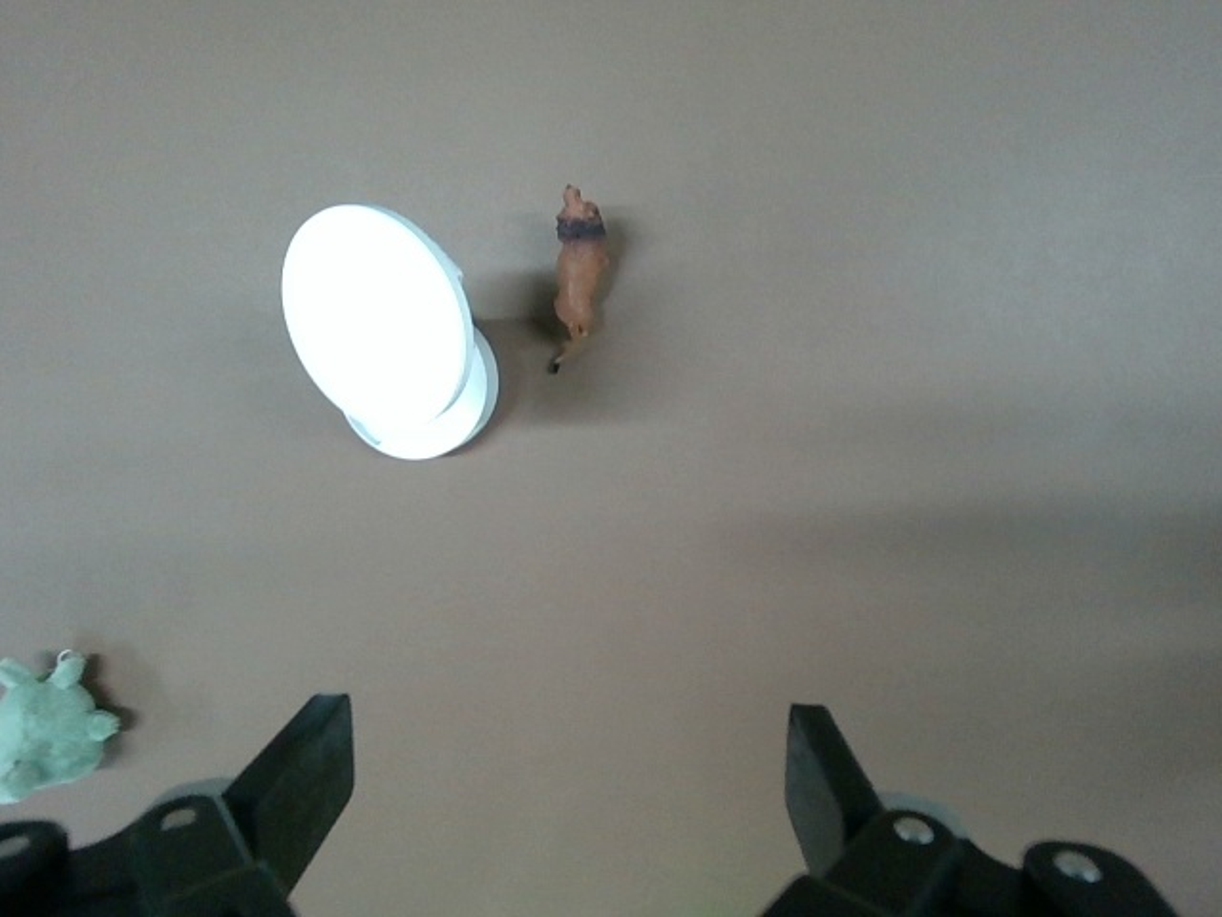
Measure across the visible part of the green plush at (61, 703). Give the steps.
Real span ≈ 11.0 cm
Endpoints: (61, 652), (61, 784)
Span in the image = 784 - 652 = 132 px
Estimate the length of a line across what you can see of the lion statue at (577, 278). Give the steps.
Real span ≈ 3.3 cm
Endpoints: (556, 278), (601, 280)
Span in the image = √((601 - 556)² + (280 - 278)²) = 45 px
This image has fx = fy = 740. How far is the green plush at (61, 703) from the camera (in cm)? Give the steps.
Distance from the camera = focal length · real span / span in the image = 740 · 11.0 / 132 = 61.7 cm
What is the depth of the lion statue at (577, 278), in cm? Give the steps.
Distance from the camera = focal length · real span / span in the image = 740 · 3.3 / 45 = 54.3 cm
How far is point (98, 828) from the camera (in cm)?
68.5
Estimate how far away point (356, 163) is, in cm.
56.4
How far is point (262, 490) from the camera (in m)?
0.616
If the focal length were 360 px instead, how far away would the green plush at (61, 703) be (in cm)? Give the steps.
Distance from the camera = focal length · real span / span in the image = 360 · 11.0 / 132 = 30.0 cm
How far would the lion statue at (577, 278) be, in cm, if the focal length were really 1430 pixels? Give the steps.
Distance from the camera = focal length · real span / span in the image = 1430 · 3.3 / 45 = 104.9 cm
